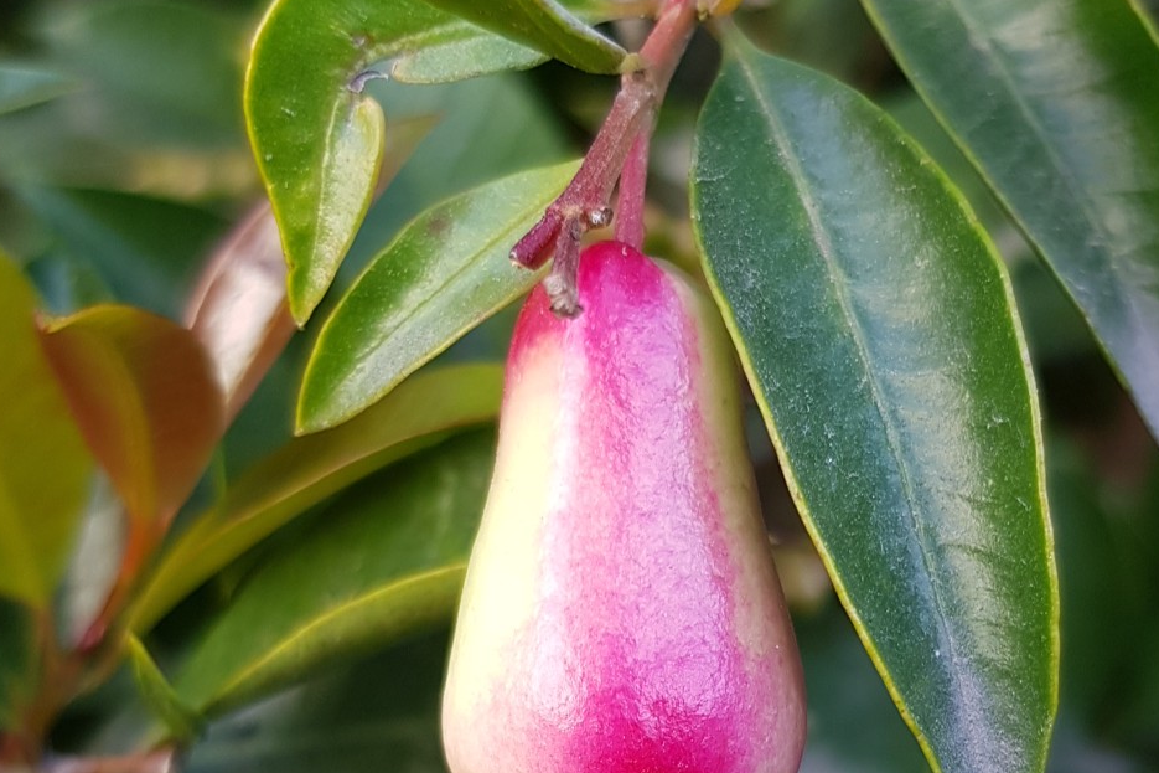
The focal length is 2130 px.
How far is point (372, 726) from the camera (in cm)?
13.3
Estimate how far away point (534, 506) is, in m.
0.093
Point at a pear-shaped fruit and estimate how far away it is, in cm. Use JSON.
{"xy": [625, 585], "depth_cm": 9.1}
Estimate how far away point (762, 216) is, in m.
0.100
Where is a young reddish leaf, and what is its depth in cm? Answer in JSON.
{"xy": [139, 403], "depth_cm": 11.8}
